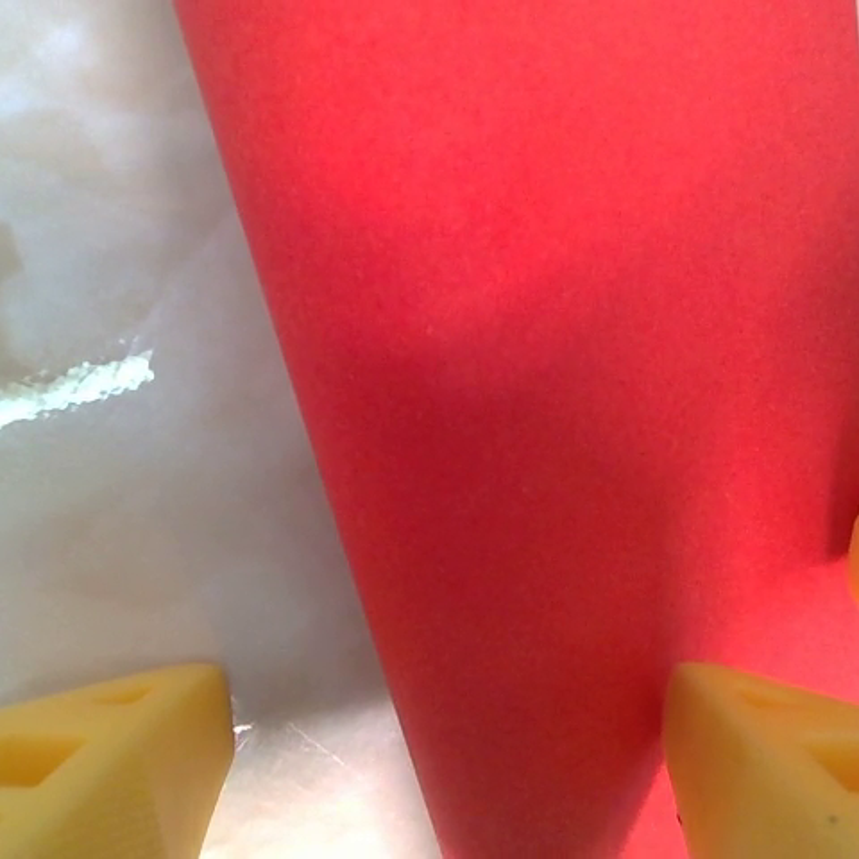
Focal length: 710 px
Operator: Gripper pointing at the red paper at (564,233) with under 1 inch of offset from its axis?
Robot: No.
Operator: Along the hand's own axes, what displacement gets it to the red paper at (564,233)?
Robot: Right: 0.6 inches, up: 2.2 inches, forward: 0.9 inches.
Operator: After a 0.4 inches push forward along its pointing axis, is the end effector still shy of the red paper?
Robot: Yes.
